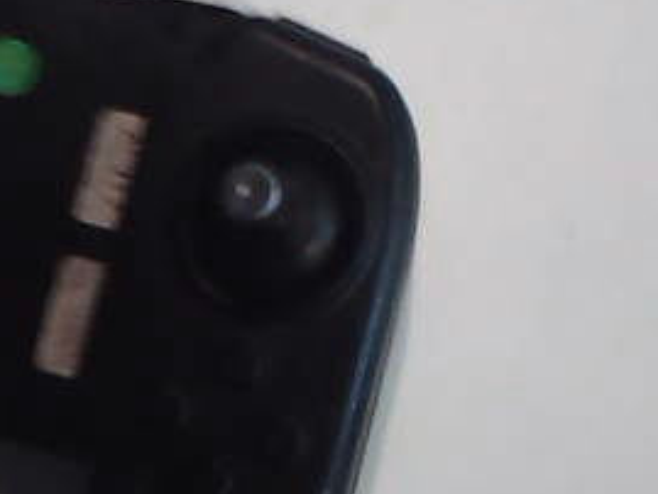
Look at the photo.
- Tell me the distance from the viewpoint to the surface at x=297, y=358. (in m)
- Looks like 0.17 m.
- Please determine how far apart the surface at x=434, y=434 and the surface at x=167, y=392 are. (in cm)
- 6 cm or so.
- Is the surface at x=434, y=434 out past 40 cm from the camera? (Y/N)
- N
